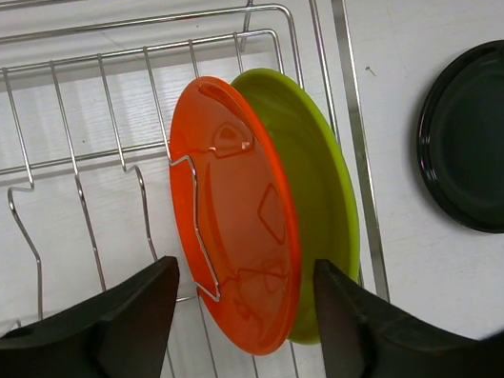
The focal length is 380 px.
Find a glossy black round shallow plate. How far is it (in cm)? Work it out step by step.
Pixel: (494, 128)
Edges: (493, 42), (493, 231)
Apparent size = 231 - 42 = 189 px
Real size ≈ 14.9 cm
Distance from the camera = focal length * real size / apparent size = 380 * 14.9 / 189 = 30.0 cm
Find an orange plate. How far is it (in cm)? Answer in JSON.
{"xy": [247, 215], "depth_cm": 19.8}
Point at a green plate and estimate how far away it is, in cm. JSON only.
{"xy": [306, 144], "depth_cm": 16.6}
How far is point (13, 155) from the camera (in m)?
0.26
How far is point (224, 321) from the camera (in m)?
0.23
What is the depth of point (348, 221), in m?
0.15
